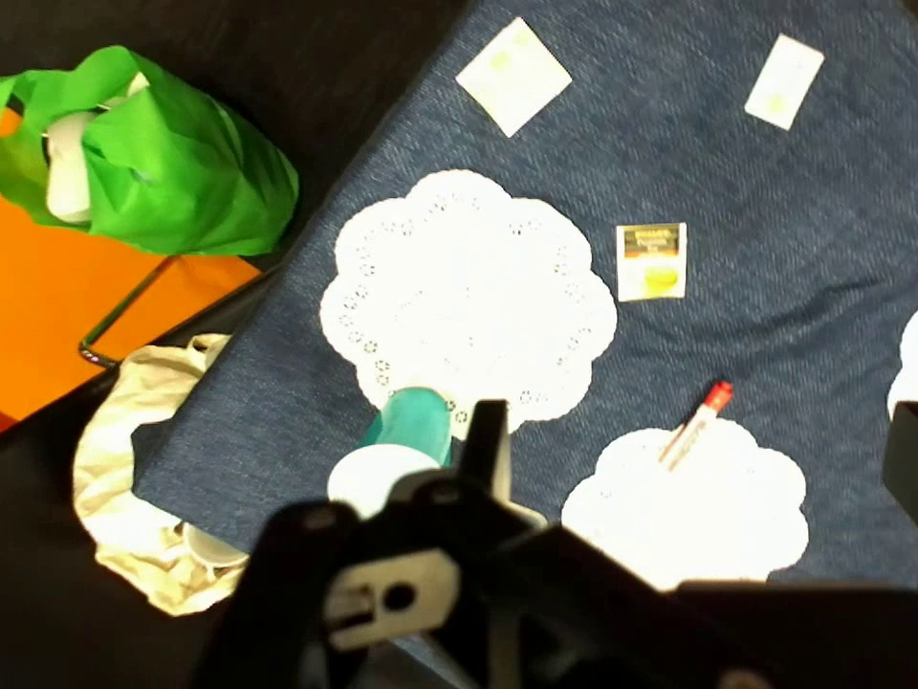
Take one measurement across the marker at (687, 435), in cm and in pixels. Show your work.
Actual span ≈ 10.1 cm
Edge pixels: (663, 467), (728, 382)
Span in pixels = √((728 − 663)² + (467 − 382)²) = 107 px
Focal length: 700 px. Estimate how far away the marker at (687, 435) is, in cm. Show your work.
Distance from the camera = focal length × actual span ÷ span in pixels = 700 × 10.1 ÷ 107 = 66.1 cm
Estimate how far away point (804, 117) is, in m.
0.55
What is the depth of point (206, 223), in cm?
111.2
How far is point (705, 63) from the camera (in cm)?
52.3
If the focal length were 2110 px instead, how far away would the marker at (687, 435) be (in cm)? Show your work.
Distance from the camera = focal length × actual span ÷ span in pixels = 2110 × 10.1 ÷ 107 = 199.2 cm
